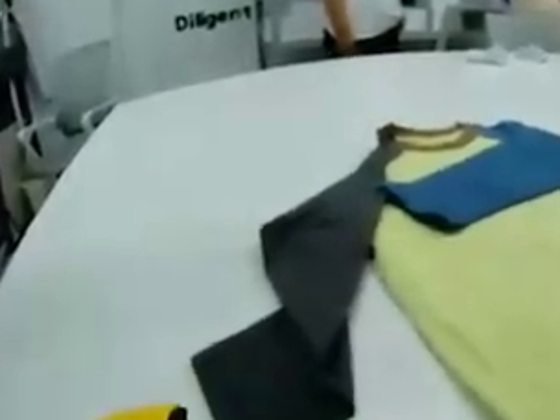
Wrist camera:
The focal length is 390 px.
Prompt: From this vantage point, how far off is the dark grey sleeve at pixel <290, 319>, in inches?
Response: 9.7 in.

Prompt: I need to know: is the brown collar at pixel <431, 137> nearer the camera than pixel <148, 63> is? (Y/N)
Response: Y.

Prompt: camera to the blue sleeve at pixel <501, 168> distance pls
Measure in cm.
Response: 37.4 cm.

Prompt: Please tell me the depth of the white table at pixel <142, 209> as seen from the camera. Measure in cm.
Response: 43.6 cm.

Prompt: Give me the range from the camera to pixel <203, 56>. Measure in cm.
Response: 253.3 cm.

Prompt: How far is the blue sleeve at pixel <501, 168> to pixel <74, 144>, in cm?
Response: 223.7 cm.

